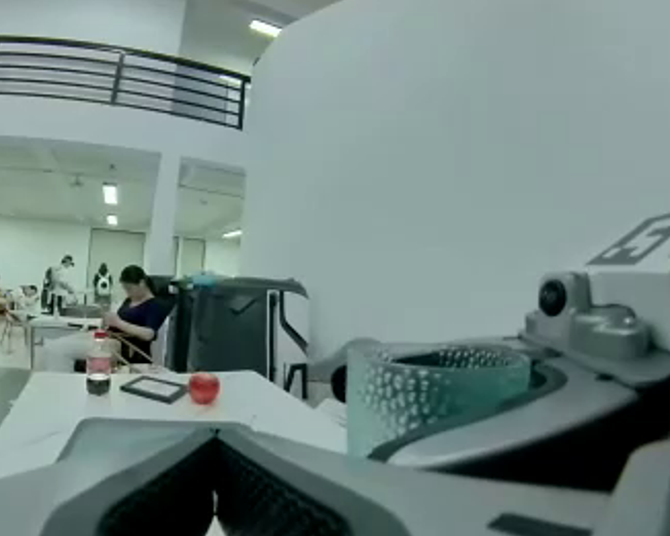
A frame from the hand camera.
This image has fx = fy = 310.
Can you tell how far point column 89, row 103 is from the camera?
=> 2208 mm.
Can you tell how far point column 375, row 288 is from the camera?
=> 1730 mm.
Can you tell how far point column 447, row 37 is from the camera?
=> 1491 mm.
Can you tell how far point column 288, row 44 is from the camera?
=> 2733 mm.
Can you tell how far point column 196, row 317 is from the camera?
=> 1646 mm.
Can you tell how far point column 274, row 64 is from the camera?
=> 2932 mm.
